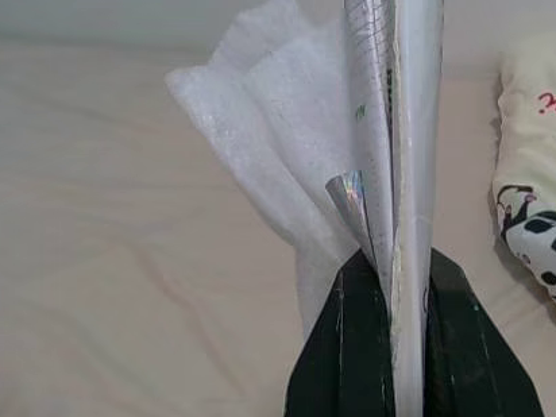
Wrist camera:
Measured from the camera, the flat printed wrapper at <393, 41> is 8.3 cm away.
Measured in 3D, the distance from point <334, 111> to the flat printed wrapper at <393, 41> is 3.4 cm.
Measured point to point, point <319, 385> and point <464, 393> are 1.8 cm apart.
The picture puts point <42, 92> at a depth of 87.7 cm.
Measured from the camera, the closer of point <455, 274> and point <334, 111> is point <455, 274>.
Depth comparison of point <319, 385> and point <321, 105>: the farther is point <321, 105>.
